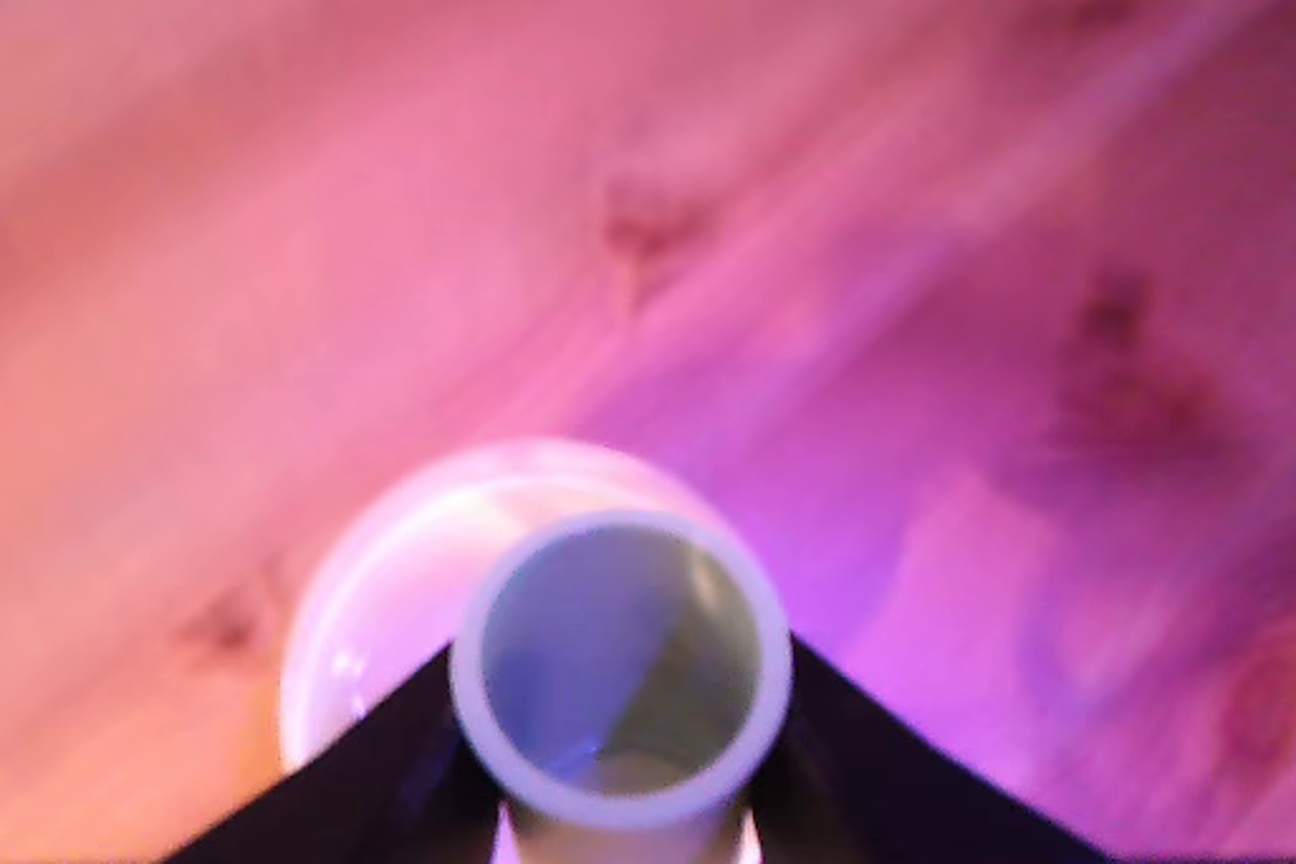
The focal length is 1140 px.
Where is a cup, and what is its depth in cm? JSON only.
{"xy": [622, 655], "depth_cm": 12.3}
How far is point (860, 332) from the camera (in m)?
0.30
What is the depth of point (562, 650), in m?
0.12
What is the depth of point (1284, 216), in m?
0.32
